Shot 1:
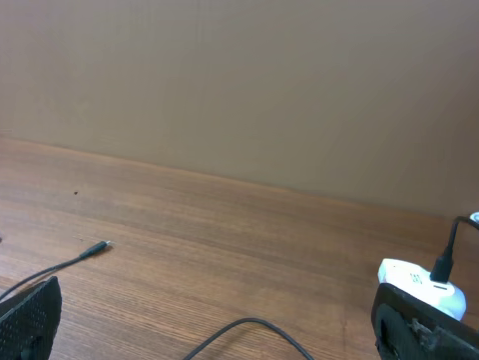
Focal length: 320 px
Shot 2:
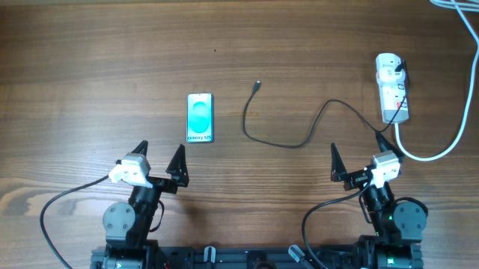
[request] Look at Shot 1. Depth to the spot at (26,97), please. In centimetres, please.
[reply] 67.2
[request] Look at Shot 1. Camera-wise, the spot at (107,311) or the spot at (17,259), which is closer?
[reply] spot at (107,311)
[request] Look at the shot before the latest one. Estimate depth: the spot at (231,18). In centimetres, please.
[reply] 53.8
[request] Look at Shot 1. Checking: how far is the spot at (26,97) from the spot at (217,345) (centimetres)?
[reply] 67.0
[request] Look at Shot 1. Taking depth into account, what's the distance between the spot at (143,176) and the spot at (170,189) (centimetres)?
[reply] 7.4
